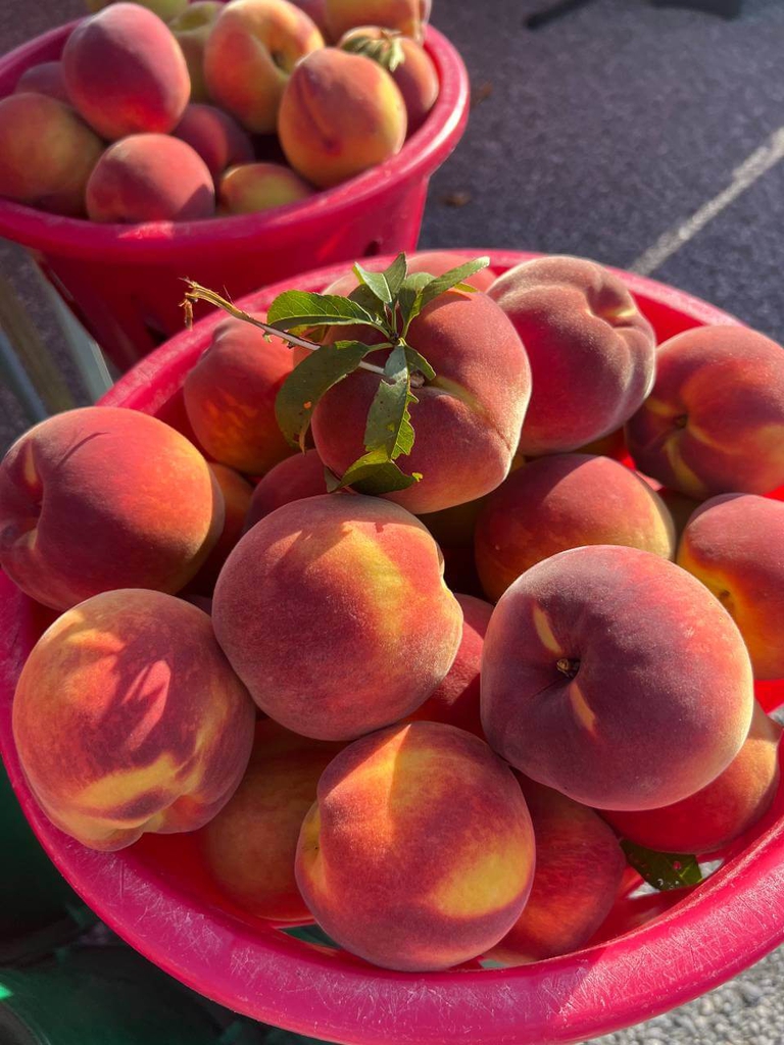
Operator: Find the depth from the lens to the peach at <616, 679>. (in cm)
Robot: 34.3 centimetres
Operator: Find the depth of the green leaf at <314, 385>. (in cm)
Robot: 37.1 centimetres
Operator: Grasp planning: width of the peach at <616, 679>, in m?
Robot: 0.076 metres
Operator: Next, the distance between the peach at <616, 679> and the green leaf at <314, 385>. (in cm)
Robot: 11.8 centimetres
